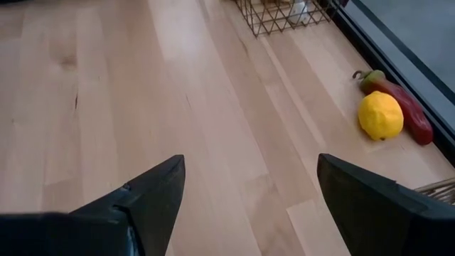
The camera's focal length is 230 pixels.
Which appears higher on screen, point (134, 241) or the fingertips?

The fingertips

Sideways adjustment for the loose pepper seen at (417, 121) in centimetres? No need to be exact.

Right 25cm

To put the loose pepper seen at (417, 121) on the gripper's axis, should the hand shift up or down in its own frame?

Down

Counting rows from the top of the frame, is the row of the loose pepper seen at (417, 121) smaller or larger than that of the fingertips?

Smaller

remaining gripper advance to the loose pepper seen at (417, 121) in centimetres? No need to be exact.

20cm

